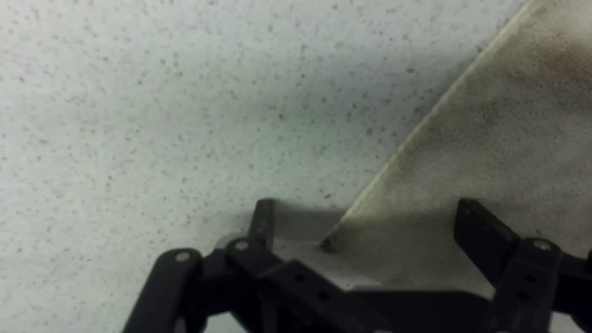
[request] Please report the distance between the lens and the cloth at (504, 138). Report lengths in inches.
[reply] 5.9 in or so.
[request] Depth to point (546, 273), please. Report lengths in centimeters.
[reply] I'd estimate 9.3 cm.
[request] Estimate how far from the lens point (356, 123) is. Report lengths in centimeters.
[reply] Estimated at 14.4 cm.
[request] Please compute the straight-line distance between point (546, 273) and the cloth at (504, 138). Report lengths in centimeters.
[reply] I get 7.4 cm.
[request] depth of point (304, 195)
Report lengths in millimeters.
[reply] It's 160 mm away.
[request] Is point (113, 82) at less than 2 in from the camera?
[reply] No
